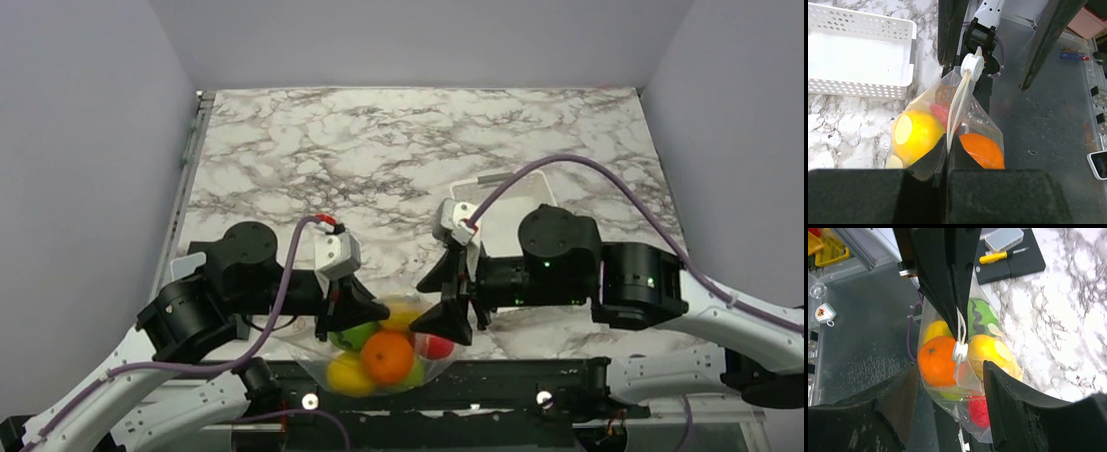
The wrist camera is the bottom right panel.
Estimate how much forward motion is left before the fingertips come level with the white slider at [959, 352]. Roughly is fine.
~3 cm.
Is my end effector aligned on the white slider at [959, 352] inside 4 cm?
Yes.
